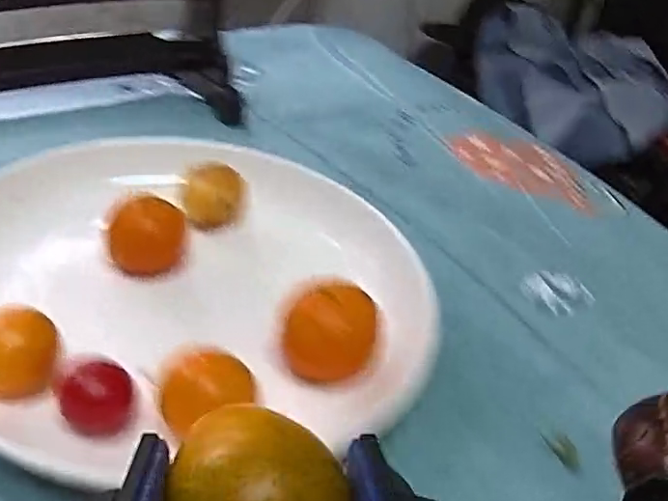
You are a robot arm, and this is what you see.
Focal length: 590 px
> What does the red tomato at (x=97, y=397) measure across, in cm?
2.9
> I need to know which is nearer the camera, the black stand at (x=188, y=56) or the small yellow fruit at (x=209, y=191).
small yellow fruit
> Does the small yellow fruit at (x=209, y=191) measure less than 1.6 cm from side to side? Reply YES or NO.
NO.
